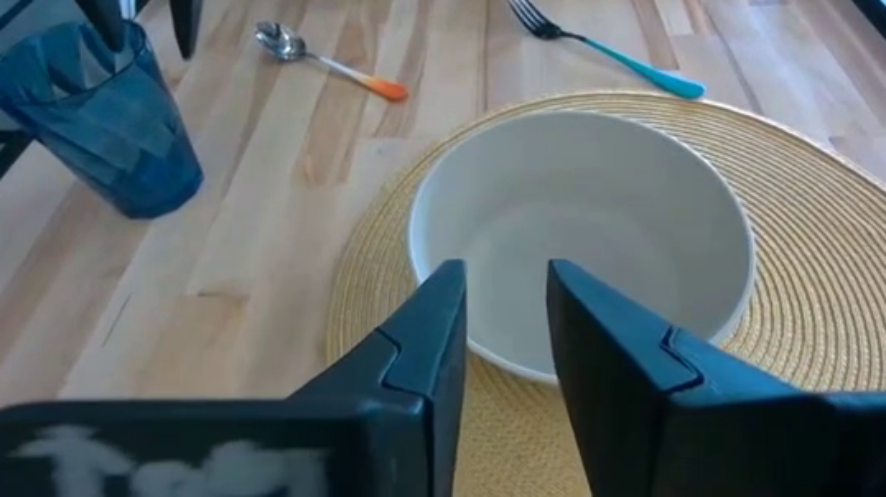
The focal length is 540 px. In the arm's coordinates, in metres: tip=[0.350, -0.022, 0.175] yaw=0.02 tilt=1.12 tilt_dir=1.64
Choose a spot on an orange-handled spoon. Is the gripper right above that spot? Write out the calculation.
Orange-handled spoon: pixel (330, 61)
Where the gripper would land: below the picture
Error right in the picture ≈ -0.149 m
Error up in the picture ≈ 0.357 m
Picture right, in the arm's axes = (cos(yaw), sin(yaw)) = (cos(0.02), sin(0.02)) = (1.000, 0.020)
Picture up, in the arm's axes = (-sin(yaw), cos(yaw)) = (-0.020, 1.000)
Move = error right × picture right + error up × picture up = -0.149 × (1.000, 0.020) + 0.357 × (-0.020, 1.000) = (-0.156, 0.354) m
Goal = tip + move = (0.350, -0.022) + (-0.156, 0.354) = (0.194, 0.332) m
Length of the move = √((-0.156)² + 0.354²) = 0.387 m
Lined up (within 0.02 m)? 0.387 ≥ 0.02, so no
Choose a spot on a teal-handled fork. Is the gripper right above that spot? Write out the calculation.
Teal-handled fork: pixel (676, 83)
Where the gripper would land: below the picture
Error right in the picture ≈ 0.142 m
Error up in the picture ≈ 0.301 m
Picture right, in the arm's axes = (cos(yaw), sin(yaw)) = (cos(0.02), sin(0.02)) = (1.000, 0.020)
Picture up, in the arm's axes = (-sin(yaw), cos(yaw)) = (-0.020, 1.000)
Move = error right × picture right + error up × picture up = 0.142 × (1.000, 0.020) + 0.301 × (-0.020, 1.000) = (0.136, 0.304) m
Goal = tip + move = (0.350, -0.022) + (0.136, 0.304) = (0.486, 0.282) m
Length of the move = √(0.136² + 0.304²) = 0.333 m
Lined up (within 0.02 m)? 0.333 ≥ 0.02, so no
